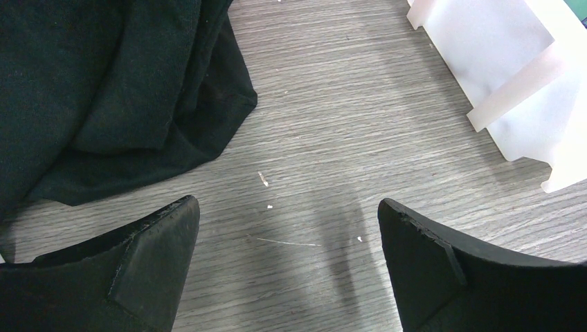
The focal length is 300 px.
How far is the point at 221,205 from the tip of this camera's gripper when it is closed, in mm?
49

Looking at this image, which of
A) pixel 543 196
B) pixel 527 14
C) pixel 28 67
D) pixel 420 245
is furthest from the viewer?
pixel 543 196

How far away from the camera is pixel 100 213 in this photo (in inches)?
6.80

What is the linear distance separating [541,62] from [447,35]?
0.247ft

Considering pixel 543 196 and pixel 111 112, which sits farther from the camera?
pixel 543 196

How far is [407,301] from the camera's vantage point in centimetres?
11.2

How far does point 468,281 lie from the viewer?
0.074 metres

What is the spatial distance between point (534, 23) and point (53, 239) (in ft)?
0.913

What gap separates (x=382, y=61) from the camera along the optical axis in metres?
0.218

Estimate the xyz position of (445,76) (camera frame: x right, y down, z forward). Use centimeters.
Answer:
(11.0, -6.6, 21.5)

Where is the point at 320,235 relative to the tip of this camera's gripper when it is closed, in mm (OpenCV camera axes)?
(18, 22, 25)

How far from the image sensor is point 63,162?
0.492 feet

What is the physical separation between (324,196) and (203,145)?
0.079m

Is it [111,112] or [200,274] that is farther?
[200,274]

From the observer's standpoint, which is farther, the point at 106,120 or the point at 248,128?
the point at 248,128

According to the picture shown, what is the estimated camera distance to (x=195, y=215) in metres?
0.142

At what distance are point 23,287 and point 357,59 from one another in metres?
0.215

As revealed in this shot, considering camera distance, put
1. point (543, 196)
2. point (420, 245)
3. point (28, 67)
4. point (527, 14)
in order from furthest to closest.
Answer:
point (543, 196), point (527, 14), point (28, 67), point (420, 245)

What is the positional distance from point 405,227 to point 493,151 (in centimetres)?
12.8

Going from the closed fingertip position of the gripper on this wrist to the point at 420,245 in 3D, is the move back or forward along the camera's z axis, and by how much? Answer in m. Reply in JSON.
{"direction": "back", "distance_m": 0.049}

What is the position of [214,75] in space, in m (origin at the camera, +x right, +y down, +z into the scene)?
(-0.051, -0.060, 0.193)

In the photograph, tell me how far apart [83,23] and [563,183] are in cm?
23.9

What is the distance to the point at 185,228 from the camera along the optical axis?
0.420 ft

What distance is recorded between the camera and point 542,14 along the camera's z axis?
5.43 inches

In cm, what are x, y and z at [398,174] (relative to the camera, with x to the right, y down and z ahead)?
(6.6, 0.4, 18.9)

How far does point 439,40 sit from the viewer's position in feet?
0.711

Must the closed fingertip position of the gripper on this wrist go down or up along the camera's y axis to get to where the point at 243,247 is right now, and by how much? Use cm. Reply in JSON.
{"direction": "down", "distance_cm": 2.8}
